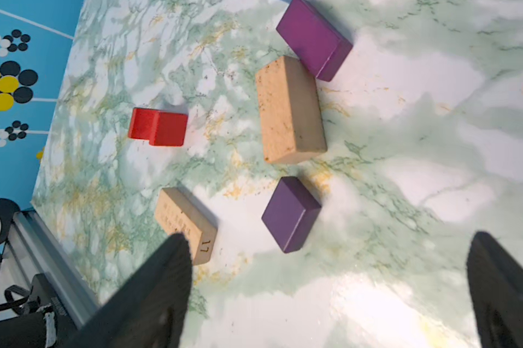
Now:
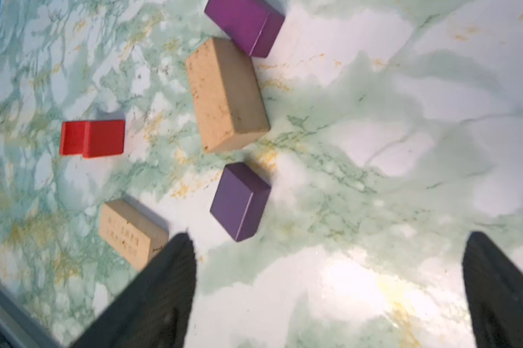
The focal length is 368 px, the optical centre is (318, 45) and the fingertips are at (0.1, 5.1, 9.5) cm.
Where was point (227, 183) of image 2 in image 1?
[281, 195]
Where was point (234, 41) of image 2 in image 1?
[302, 62]
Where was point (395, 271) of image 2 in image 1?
[440, 316]
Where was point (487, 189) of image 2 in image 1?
out of view
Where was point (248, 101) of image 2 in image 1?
[310, 121]
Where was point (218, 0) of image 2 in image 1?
[290, 20]
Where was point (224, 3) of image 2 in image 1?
[296, 23]
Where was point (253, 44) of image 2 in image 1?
[320, 67]
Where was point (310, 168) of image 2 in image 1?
[362, 196]
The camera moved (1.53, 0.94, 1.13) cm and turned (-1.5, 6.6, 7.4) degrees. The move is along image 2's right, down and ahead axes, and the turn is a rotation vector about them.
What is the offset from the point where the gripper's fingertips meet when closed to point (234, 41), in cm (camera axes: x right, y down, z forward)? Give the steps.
Match in image 1: (302, 62)
Lens distortion: small
Corrected for the turn = (302, 62) rotated by (1.5, -6.6, -7.4) degrees = (261, 57)
Parallax in x = 261 - 234 = 27 px
Pixels from centre = 261 - 318 = -57 px
Depth = (focal length * move right - pixels from centre * move ahead) / parallax = (368 * 1.53 - (-57) * 1.13) / 27 = (563.04 - (-64.41)) / 27 = 627.45 / 27 = 23.2 cm
Right of the camera = (x - centre x) * depth / focal length = (234 - 318) * 23.2 / 368 = -5.3 cm
Down from the camera = (y - centre y) * depth / focal length = (41 - 45) * 23.2 / 368 = -0.3 cm
From the fingertips = (right, down, depth) - fingertips = (-5.3, -0.3, 23.2) - (0.1, 5.1, 9.5) = (-5.4, -5.4, 13.7) cm
Between the fingers? no
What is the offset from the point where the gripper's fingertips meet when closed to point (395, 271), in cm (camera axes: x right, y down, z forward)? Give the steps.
Match in image 1: (440, 316)
Lens distortion: small, but non-square pixels can throw off triangulation
Depth ~ 16.7 cm
Right of the camera ~ 3.5 cm
Down from the camera ~ 9.7 cm
From the fingertips = (right, down, depth) - fingertips = (3.5, 9.7, 16.7) - (0.1, 5.1, 9.5) = (3.4, 4.6, 7.2) cm
Between the fingers? no
